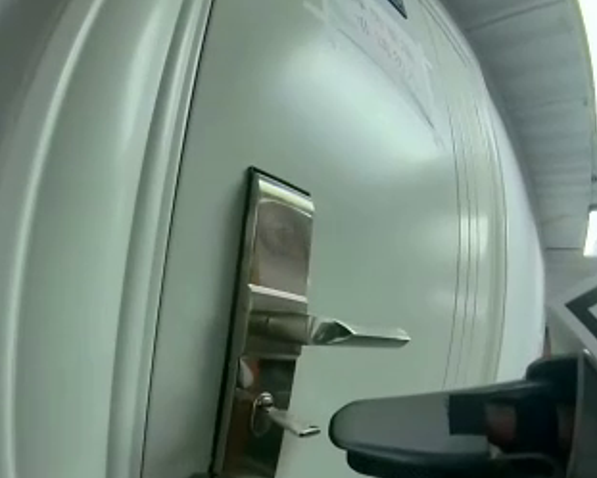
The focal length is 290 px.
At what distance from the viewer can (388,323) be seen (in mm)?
379

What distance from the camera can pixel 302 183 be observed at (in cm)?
29.5

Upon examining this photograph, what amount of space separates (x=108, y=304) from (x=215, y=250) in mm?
92

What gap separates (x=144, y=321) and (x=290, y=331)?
0.10m

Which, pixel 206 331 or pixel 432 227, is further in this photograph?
pixel 432 227

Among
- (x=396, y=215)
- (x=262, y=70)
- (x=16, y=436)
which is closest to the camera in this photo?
(x=16, y=436)

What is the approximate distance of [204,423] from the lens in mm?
180

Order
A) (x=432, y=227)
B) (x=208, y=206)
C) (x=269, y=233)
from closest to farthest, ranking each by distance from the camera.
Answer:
(x=208, y=206) → (x=269, y=233) → (x=432, y=227)

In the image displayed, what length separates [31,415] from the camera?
88mm

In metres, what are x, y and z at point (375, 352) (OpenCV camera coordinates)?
(0.101, 0.134, 0.351)

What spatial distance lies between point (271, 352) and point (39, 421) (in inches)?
6.87

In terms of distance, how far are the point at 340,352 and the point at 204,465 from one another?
0.18m

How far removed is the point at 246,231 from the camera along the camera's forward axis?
23.4 centimetres

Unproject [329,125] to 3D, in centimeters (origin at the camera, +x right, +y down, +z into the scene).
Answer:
(3.7, -12.6, 34.4)

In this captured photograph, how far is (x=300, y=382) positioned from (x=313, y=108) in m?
0.28

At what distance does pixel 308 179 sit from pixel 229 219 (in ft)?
0.34

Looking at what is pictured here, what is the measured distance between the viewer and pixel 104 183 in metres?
0.15

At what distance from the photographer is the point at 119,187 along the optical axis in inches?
6.38

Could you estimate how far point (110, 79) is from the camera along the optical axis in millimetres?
162

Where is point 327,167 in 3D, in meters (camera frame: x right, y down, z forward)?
(0.031, -0.074, 0.326)

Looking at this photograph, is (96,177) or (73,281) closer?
(73,281)

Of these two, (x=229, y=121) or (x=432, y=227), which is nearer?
(x=229, y=121)

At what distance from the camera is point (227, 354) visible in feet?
0.67
